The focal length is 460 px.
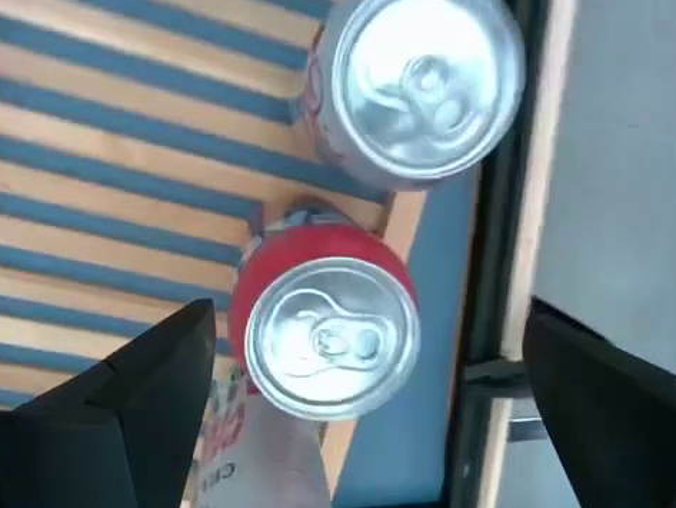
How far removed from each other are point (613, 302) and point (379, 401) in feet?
4.476

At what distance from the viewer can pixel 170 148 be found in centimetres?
23.9

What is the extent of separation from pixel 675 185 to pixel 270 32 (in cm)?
138.0

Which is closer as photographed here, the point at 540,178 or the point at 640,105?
the point at 540,178

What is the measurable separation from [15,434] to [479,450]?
0.309m

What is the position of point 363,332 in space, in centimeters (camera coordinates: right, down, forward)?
(0.8, 2.4, 14.2)

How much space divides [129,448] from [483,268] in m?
0.247

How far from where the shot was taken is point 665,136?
3.968 ft

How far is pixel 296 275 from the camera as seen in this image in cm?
13.7

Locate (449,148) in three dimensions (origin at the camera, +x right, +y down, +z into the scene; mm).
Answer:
(32, -31, 136)

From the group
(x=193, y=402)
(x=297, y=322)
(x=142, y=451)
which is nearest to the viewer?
(x=142, y=451)

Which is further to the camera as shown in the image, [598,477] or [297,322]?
[297,322]

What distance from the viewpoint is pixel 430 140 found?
0.135 metres

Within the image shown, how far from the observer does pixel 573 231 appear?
1.216m

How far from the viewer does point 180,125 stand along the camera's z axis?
23.7cm

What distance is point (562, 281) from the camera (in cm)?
124.1

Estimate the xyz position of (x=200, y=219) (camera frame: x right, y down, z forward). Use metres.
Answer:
(-0.074, -0.018, 0.249)

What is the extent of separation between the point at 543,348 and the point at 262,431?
0.134m

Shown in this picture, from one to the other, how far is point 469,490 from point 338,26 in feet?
0.980

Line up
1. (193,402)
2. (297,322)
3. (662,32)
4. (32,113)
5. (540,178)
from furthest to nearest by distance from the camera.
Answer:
(662,32) → (540,178) → (32,113) → (297,322) → (193,402)

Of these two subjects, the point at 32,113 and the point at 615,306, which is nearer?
the point at 32,113

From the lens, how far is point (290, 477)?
7.09 inches

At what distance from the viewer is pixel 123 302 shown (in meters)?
0.252
